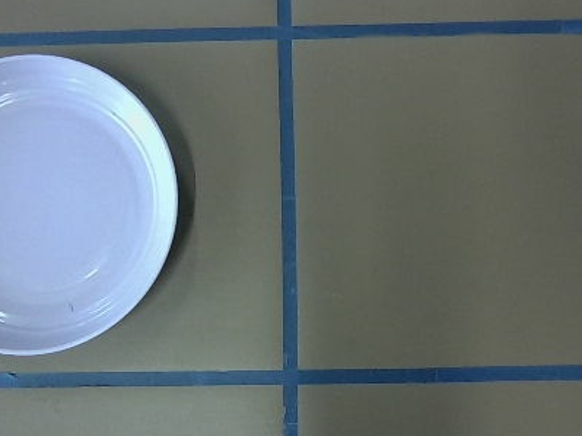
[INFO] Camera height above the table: 0.459 m.
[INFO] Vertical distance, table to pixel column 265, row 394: 0.000 m.
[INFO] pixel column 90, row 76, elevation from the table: 0.019 m.
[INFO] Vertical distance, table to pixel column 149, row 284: 0.021 m.
